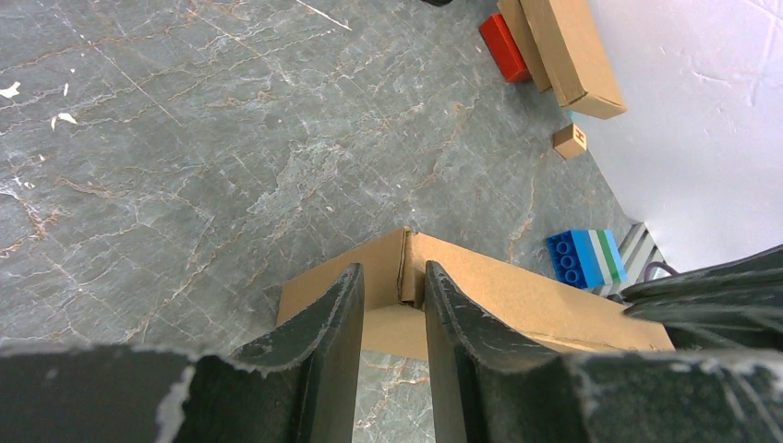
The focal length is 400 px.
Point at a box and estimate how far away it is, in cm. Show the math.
Position in the image: (569, 138)
Opposite edges: (559, 131), (582, 154)
Size in pixels = sqrt((582 - 559)^2 + (154 - 131)^2) = 33 px
Real size ≈ 4.3 cm
Depth = focal length * real size / size in pixels = 400 * 4.3 / 33 = 52.1 cm
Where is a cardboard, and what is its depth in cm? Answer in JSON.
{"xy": [561, 23], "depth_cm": 46.2}
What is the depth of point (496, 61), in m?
0.516
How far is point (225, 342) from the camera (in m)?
0.223
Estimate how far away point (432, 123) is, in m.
0.397
